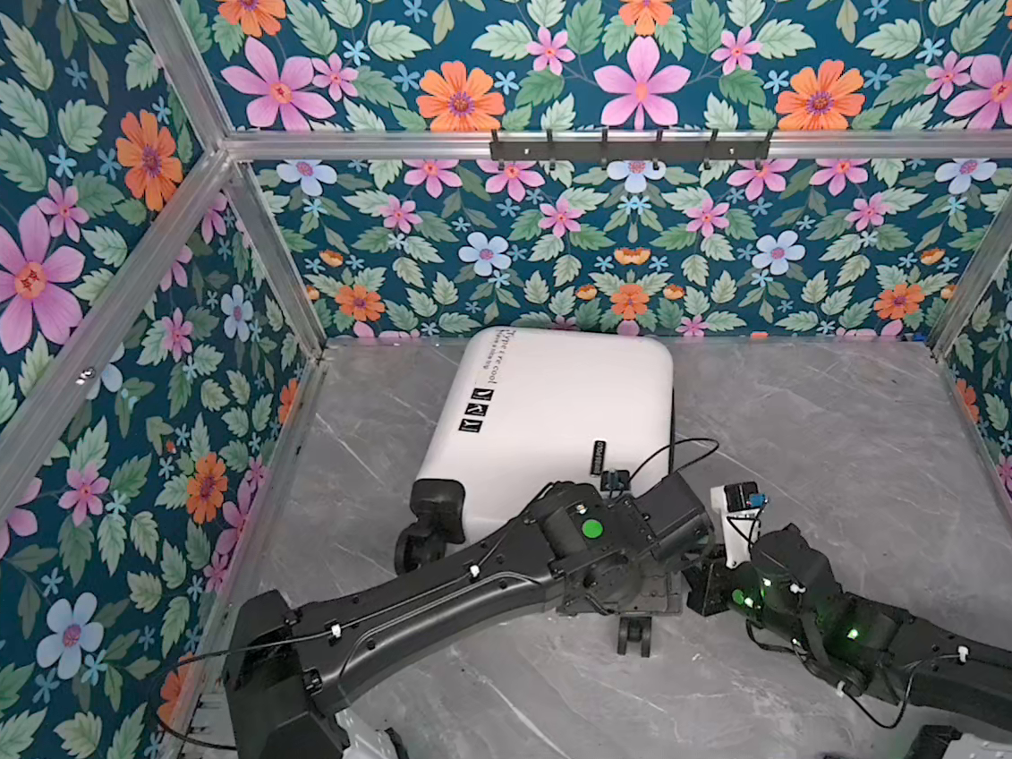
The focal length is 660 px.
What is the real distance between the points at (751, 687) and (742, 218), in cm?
70.2
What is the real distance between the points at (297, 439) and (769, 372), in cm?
82.9
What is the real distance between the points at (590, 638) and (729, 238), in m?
0.671
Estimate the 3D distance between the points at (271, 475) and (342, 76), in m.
0.634
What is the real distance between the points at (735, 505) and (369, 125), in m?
0.727
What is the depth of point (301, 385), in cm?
121.5
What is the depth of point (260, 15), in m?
0.821
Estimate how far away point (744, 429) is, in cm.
110.0
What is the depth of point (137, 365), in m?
0.813
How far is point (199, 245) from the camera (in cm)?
93.3
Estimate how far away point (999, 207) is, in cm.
104.1
